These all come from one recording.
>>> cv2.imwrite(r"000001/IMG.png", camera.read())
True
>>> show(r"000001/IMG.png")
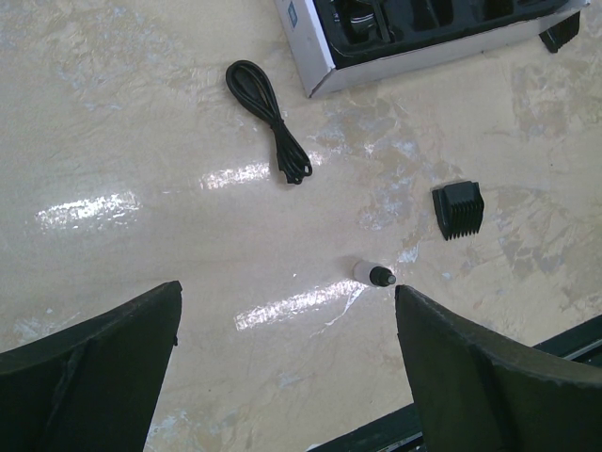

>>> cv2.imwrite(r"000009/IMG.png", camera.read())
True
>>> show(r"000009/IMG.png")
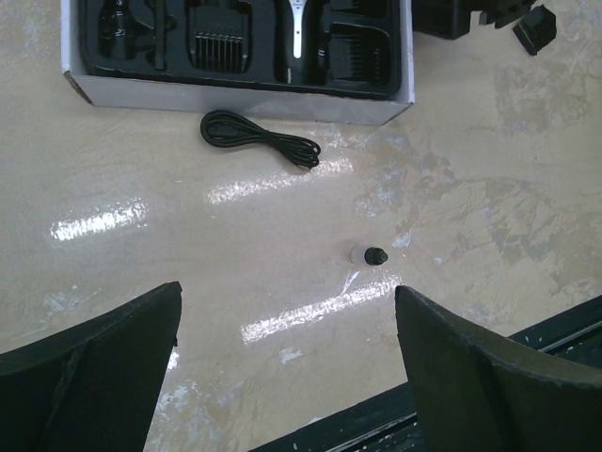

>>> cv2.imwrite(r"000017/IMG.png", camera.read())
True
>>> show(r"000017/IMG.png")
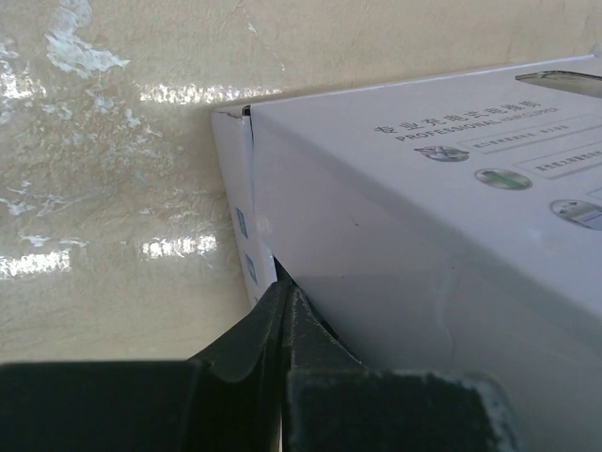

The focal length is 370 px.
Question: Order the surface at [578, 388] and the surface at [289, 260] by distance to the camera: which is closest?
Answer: surface at [578, 388]

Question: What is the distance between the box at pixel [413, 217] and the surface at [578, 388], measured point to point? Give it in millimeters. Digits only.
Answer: 41

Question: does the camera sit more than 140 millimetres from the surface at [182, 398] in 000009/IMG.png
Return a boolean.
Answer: true

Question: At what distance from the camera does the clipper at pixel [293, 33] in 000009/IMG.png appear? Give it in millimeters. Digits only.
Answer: 308

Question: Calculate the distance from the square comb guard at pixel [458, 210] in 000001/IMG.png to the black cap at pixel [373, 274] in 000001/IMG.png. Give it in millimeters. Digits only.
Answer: 117

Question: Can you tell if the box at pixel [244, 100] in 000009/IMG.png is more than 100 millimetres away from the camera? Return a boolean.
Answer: true

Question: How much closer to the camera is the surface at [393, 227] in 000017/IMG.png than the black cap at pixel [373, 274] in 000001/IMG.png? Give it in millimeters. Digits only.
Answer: 216

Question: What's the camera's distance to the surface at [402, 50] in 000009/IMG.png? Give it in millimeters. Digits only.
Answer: 325

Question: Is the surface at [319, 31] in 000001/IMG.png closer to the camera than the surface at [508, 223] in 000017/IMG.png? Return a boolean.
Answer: false

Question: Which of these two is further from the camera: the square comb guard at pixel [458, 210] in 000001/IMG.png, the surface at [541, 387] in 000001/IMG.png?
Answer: square comb guard at pixel [458, 210] in 000001/IMG.png

